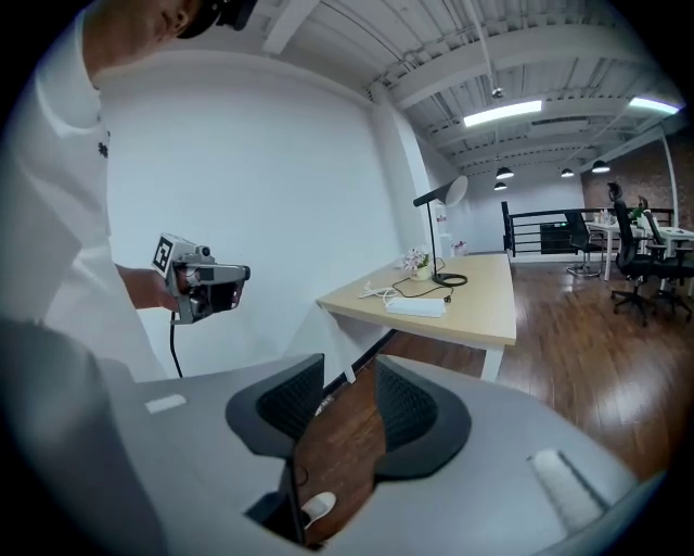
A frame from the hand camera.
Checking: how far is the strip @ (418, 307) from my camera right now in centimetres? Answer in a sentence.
That's 56.4cm.
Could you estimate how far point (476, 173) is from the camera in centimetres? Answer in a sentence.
The depth is 401.5cm.
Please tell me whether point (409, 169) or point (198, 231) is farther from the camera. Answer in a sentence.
That would be point (409, 169).
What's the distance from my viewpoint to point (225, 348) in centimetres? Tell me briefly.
69.0cm or so.
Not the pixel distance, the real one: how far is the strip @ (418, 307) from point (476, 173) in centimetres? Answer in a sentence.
I get 628.1cm.
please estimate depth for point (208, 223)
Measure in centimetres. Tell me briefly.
Roughly 64.4cm.
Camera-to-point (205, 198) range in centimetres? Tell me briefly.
Depth: 62.0cm.
